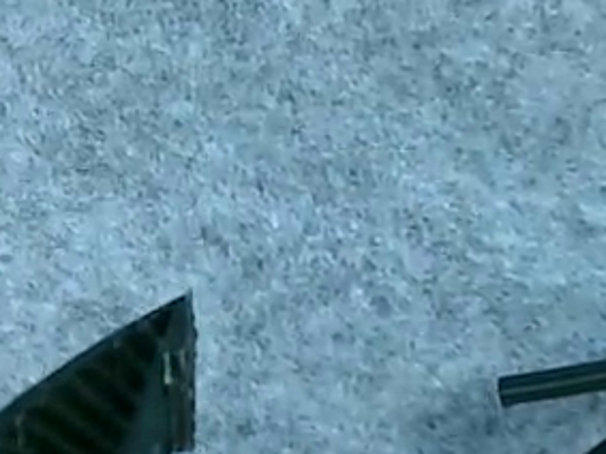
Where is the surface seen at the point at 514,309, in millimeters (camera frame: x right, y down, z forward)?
(32, 12, 150)

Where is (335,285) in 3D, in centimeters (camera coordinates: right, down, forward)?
(0.5, 0.9, 15.5)

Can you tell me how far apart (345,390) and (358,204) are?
30 mm

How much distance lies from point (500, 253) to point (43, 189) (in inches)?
2.99

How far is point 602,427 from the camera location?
0.15 metres

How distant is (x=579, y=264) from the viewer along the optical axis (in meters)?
0.15

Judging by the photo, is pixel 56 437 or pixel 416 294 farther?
pixel 416 294

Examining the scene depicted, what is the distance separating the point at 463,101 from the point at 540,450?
5.5 cm

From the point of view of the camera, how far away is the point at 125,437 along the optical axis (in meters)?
0.11

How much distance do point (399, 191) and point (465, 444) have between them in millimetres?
41

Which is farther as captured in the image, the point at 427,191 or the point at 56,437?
the point at 427,191

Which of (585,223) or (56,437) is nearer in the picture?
(56,437)

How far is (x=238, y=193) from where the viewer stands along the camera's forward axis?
156 mm

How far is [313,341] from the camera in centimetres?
15.7

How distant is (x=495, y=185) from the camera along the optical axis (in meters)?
0.15

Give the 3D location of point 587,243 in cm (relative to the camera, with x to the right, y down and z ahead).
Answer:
(4.2, 0.2, 14.6)

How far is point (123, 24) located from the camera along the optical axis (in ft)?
0.51

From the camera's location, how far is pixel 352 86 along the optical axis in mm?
149

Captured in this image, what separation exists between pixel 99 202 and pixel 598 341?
82 millimetres

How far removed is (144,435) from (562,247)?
70 mm

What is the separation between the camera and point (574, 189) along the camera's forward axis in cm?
14.5
